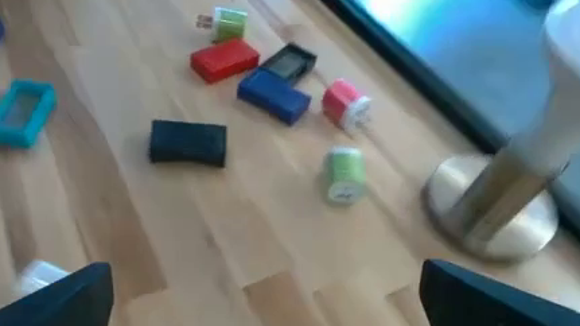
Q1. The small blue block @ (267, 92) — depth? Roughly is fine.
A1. It's 0.40 m away.

